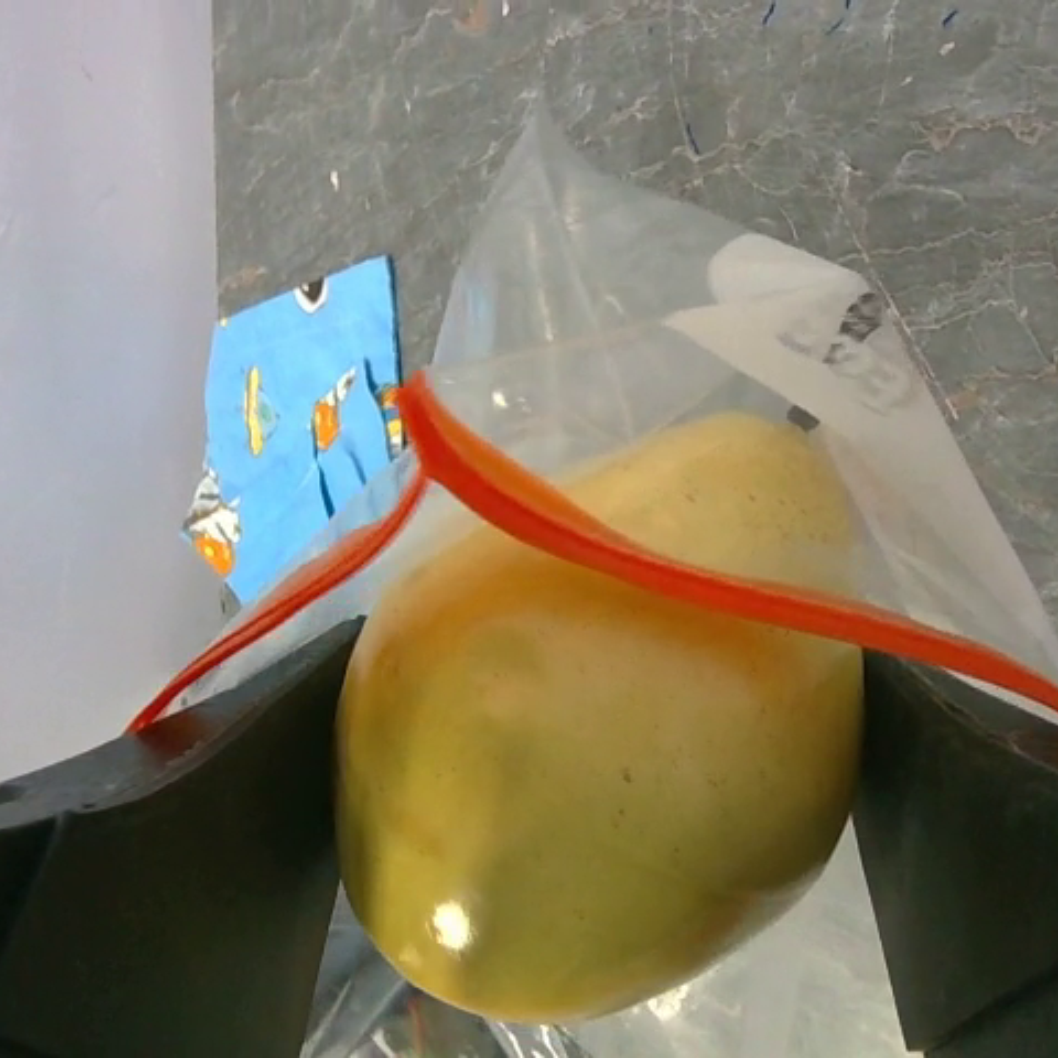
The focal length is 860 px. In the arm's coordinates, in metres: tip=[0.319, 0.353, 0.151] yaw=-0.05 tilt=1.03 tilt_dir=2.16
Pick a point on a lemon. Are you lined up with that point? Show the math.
Lemon: pixel (569, 884)
Going straight down, the gripper lands at: (929, 547)
Error right in the image ~ 0.039 m (measured in the arm's xy plane; from this camera angle, the point appears left of the landing spot)
Error up in the image ~ -0.013 m
Image right, in the arm's axes = (cos(yaw), sin(yaw)) = (cos(-0.05), sin(-0.05)) = (0.999, -0.050)
Image up, in the arm's axes = (-sin(yaw), cos(yaw)) = (0.050, 0.999)
Move = error right * image right + error up * image up = 0.039 * (0.999, -0.050) + (-0.013) * (0.050, 0.999) = (0.038, -0.015) m
New position = tip + move = (0.319, 0.353) + (0.038, -0.015) = (0.357, 0.338) m
Distance to move = sqrt(0.038**2 + (-0.015)**2) = 0.041 m
Lined up (within 0.02 m)? 0.041 >= 0.02, so no
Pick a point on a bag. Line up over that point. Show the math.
Bag: pixel (569, 245)
Going straight down, the gripper lands at: (929, 547)
Error right in the image ~ -0.142 m
Error up in the image ~ 0.100 m
Image right, in the arm's axes = (cos(yaw), sin(yaw)) = (cos(-0.05), sin(-0.05)) = (0.999, -0.050)
Image up, in the arm's axes = (-sin(yaw), cos(yaw)) = (0.050, 0.999)
Move = error right * image right + error up * image up = -0.142 * (0.999, -0.050) + 0.100 * (0.050, 0.999) = (-0.137, 0.107) m
New position = tip + move = (0.319, 0.353) + (-0.137, 0.107) = (0.182, 0.460) m
Distance to move = sqrt((-0.137)**2 + 0.107**2) = 0.174 m
Already lined up (within 0.02 m)? 0.174 >= 0.02, so no
